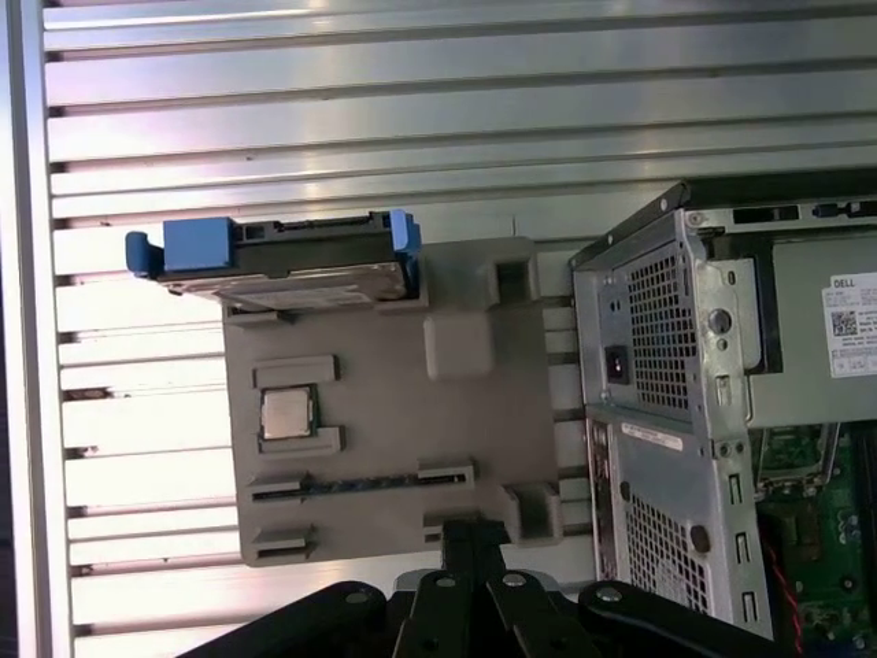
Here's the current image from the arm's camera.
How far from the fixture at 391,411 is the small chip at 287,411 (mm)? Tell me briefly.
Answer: Around 68mm, point to point.
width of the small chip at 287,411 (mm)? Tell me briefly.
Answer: Around 34mm across.
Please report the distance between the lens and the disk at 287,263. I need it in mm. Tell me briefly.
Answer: Somewhere near 223mm.
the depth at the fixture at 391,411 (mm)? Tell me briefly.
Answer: Depth: 367mm.
